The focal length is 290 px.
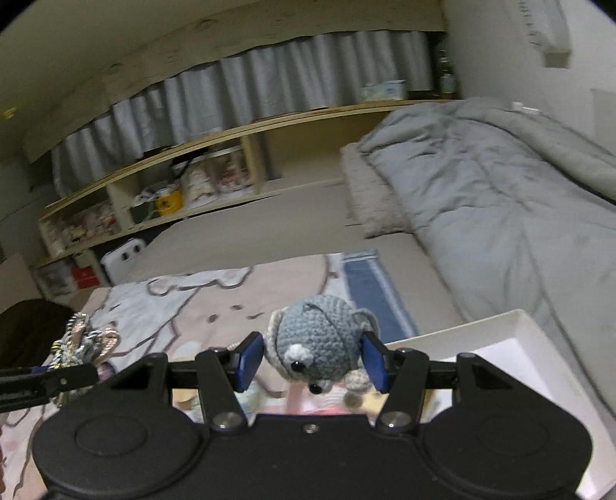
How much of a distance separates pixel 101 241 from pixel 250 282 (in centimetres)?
112.8

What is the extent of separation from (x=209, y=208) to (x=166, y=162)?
43.0 centimetres

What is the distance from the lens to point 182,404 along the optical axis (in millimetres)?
336

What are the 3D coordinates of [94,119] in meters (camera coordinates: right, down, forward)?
(-1.249, -0.839, 1.093)

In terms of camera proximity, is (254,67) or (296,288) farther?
(254,67)

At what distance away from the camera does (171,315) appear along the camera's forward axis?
54.2cm

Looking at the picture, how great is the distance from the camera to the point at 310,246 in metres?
0.73

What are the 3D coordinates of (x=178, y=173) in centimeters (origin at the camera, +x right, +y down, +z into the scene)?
(-58.1, -39.9, 107.7)

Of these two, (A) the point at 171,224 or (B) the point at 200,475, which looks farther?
(A) the point at 171,224

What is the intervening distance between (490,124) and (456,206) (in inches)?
13.34

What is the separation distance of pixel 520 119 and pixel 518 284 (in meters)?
0.50

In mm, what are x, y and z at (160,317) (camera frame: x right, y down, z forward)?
(-329, 107, 541)

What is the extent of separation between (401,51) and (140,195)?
57.58 inches

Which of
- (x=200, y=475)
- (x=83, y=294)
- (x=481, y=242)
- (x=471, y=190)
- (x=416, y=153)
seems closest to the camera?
(x=200, y=475)

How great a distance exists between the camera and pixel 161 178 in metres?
1.27

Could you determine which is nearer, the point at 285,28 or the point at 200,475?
the point at 200,475

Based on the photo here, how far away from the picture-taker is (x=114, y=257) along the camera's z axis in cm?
100.6

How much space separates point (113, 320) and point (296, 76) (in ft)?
4.03

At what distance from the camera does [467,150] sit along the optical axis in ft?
1.96

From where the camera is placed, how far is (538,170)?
457 millimetres

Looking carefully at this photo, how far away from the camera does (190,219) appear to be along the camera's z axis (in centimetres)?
110.1

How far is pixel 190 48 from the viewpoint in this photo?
3.233ft

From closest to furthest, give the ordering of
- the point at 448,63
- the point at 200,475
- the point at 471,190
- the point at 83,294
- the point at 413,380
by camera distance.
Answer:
the point at 200,475 → the point at 413,380 → the point at 471,190 → the point at 448,63 → the point at 83,294
